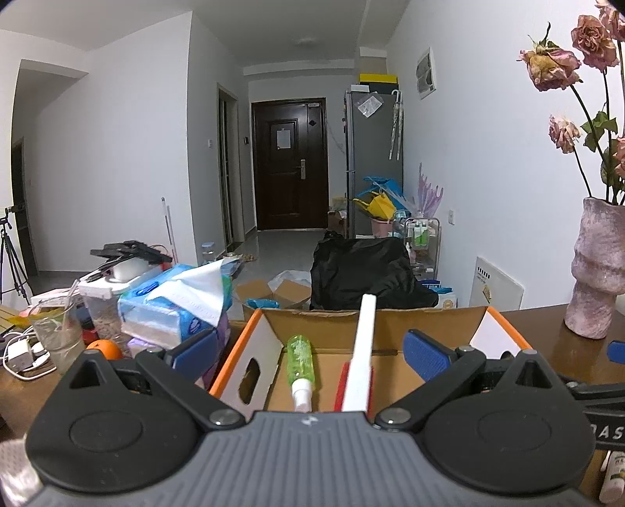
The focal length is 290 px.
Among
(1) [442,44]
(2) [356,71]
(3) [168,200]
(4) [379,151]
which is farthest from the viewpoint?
(2) [356,71]

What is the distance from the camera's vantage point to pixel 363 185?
266.6cm

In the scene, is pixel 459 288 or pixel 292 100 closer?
pixel 459 288

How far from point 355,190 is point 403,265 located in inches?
60.14

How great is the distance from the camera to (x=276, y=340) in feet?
1.269

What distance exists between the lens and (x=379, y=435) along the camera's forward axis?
5.3 centimetres

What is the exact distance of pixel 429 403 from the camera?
6.4 centimetres

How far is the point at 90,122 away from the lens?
210.5 cm

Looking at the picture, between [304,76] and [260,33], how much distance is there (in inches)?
52.35

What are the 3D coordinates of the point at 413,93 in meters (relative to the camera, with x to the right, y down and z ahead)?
(0.864, -1.418, 2.075)

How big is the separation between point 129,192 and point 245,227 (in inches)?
72.39

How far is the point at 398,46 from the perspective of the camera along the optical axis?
225.2 cm

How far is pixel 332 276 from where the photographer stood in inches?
54.32

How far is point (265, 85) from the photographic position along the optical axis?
3908 mm

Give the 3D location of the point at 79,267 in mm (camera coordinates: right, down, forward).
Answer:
(-2631, 79, 2558)

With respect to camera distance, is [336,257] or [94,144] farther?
[94,144]

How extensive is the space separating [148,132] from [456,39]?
251.9 cm

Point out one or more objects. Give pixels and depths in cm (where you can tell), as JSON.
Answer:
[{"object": "green spray bottle", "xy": [301, 361], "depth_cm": 33.0}, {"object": "open cardboard box", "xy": [340, 335], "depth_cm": 38.4}, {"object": "orange", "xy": [104, 348]}, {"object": "long white handle", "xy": [361, 351], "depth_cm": 27.5}, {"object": "drinking glass", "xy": [59, 332]}]
